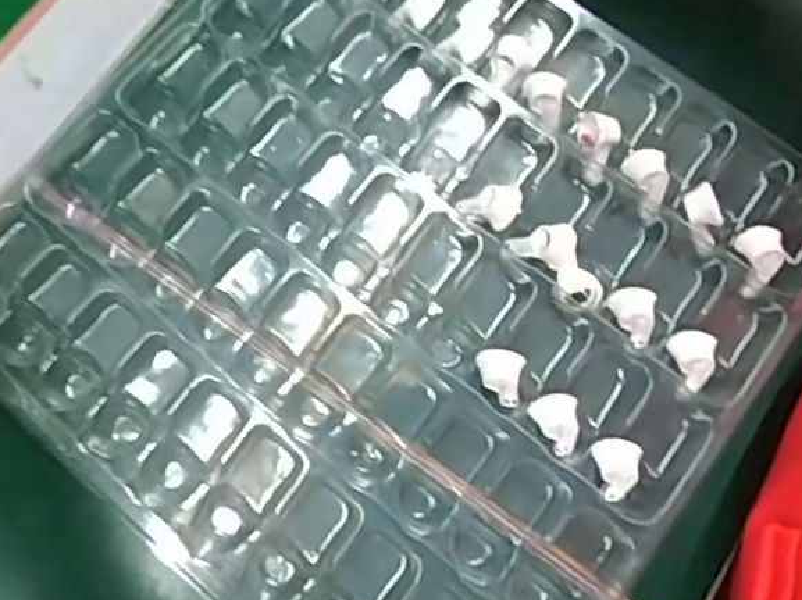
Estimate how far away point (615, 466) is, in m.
0.263
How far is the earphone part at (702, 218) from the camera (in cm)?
29.3
